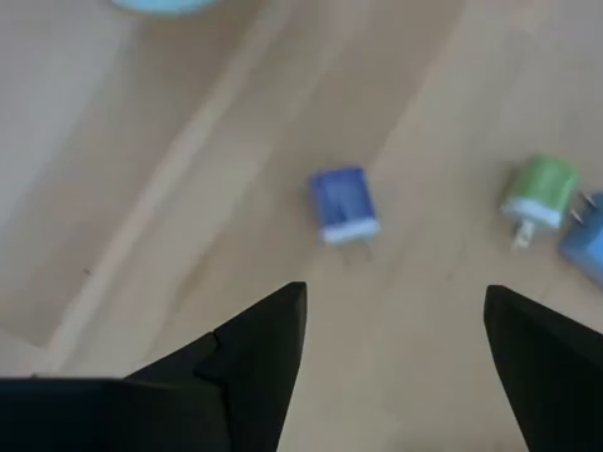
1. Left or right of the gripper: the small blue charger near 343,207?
Pretty sure it's left.
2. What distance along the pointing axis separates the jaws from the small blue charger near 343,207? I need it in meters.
The small blue charger near 343,207: 0.10 m.
